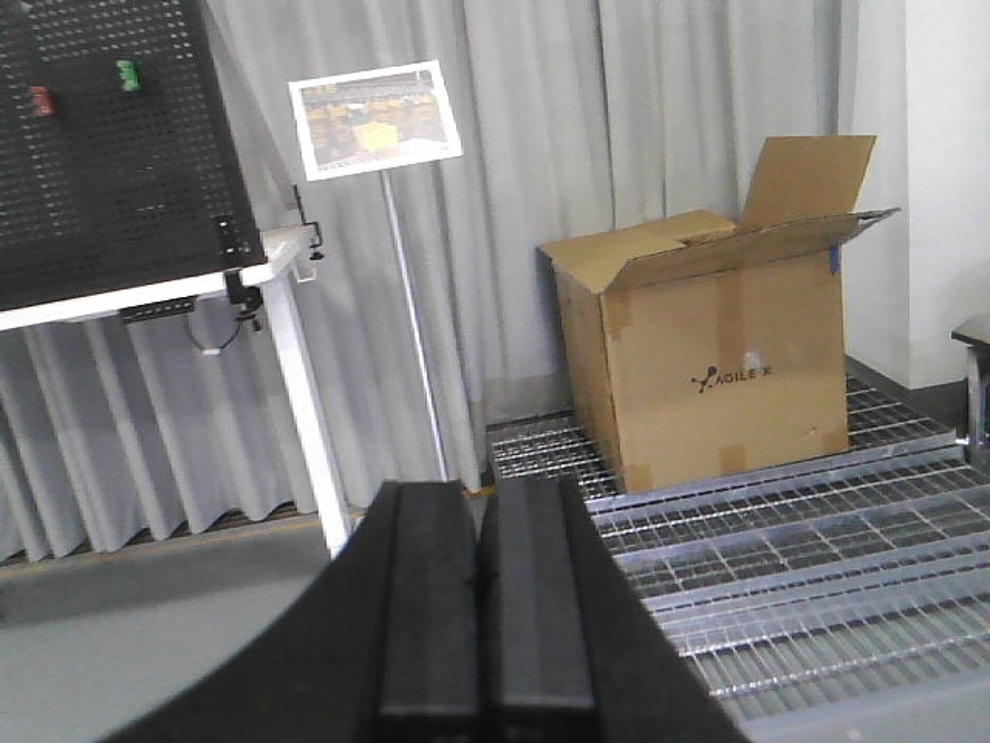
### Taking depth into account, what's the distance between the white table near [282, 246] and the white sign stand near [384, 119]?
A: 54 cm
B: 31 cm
B

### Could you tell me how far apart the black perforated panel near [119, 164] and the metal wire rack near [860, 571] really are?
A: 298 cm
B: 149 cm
B

